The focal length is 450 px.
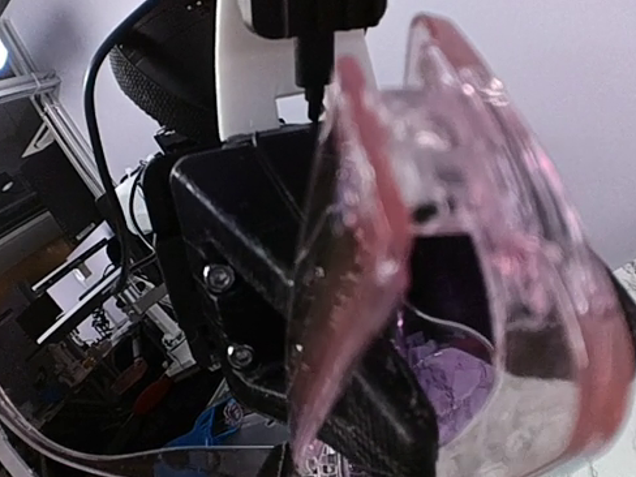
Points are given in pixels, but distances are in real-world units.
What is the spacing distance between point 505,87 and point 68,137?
689 millimetres

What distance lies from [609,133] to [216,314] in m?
0.574

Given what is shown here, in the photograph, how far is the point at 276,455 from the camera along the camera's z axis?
8.5 centimetres

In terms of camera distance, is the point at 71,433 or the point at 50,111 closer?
the point at 50,111

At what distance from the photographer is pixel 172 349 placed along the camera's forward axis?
4.434 feet

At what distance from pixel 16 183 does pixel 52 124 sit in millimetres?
4272

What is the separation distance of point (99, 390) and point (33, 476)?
97.59 inches

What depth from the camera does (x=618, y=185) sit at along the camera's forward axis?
0.511 m

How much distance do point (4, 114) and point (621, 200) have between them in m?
4.838

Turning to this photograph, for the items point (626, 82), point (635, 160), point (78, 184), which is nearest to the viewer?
point (626, 82)

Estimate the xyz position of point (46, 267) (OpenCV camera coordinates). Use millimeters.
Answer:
(-2872, 312, 4166)

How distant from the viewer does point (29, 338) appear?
291.2 cm

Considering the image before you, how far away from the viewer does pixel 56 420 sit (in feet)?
8.370

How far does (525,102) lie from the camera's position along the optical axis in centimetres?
50.8

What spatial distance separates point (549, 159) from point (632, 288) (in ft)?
0.653

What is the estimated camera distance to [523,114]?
1.688ft

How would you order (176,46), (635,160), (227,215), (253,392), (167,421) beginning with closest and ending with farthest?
(227,215) < (253,392) < (176,46) < (635,160) < (167,421)

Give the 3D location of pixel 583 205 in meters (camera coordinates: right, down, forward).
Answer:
(0.358, -0.045, 0.536)

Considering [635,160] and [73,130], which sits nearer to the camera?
[635,160]

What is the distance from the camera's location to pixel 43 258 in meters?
4.182

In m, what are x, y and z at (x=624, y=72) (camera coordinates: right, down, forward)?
(0.389, -0.213, 0.454)

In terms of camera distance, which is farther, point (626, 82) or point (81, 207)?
point (81, 207)

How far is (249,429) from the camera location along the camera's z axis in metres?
0.782
